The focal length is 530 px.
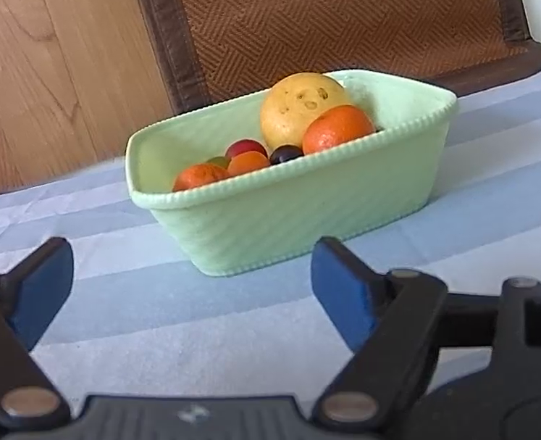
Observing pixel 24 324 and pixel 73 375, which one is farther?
pixel 73 375

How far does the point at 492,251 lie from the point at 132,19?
39.1cm

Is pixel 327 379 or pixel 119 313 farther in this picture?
pixel 119 313

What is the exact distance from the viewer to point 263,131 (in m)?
0.352

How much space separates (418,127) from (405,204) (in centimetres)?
4.5

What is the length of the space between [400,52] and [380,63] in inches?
0.93

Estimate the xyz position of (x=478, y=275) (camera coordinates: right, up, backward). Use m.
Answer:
(0.089, -0.026, -0.219)

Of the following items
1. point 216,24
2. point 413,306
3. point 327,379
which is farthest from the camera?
point 216,24

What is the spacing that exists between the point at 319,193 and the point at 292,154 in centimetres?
8.2

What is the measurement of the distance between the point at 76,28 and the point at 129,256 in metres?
0.279

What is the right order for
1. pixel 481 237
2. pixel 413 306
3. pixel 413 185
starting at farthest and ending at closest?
1. pixel 413 185
2. pixel 481 237
3. pixel 413 306

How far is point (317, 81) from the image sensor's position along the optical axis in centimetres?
34.4

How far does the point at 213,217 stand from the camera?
0.781 ft

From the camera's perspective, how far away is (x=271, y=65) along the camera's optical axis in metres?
0.498

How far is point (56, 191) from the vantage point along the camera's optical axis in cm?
48.0

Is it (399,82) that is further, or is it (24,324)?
(399,82)

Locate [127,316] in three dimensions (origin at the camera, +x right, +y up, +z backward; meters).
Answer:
(-0.067, -0.048, -0.252)

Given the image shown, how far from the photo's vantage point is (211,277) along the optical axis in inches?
10.63

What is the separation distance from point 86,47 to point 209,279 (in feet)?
1.051

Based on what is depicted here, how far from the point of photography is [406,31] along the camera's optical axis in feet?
1.638

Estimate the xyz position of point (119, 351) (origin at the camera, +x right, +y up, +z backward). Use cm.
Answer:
(-6.4, -6.0, -22.7)

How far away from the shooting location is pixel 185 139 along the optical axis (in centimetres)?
38.0

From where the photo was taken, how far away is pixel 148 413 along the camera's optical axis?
0.060 metres
